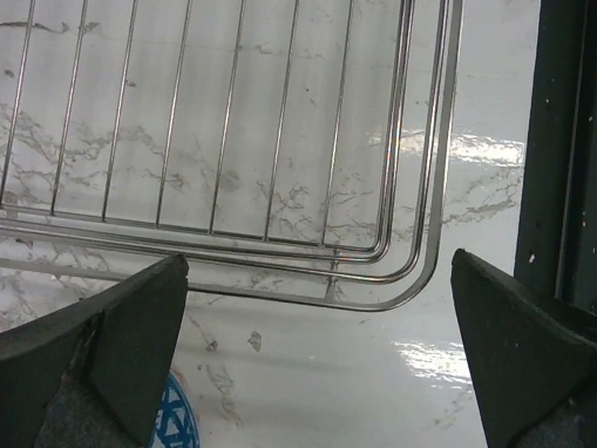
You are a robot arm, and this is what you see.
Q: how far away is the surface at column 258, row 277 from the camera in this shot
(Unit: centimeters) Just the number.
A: 26.8
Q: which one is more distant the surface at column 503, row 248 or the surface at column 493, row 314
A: surface at column 503, row 248
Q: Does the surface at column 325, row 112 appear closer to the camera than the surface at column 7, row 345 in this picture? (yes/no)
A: no
